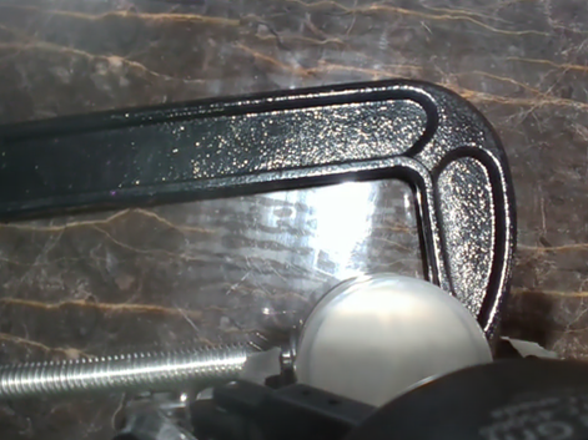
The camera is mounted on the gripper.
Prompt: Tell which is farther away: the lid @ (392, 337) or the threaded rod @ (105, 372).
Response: threaded rod

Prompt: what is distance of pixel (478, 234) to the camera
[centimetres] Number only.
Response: 25.9

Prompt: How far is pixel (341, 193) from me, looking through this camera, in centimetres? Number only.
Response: 27.7

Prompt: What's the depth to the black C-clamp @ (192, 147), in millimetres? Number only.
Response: 270

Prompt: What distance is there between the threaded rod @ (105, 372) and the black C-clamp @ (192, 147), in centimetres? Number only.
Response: 11.1

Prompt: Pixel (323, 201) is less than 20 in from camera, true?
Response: yes

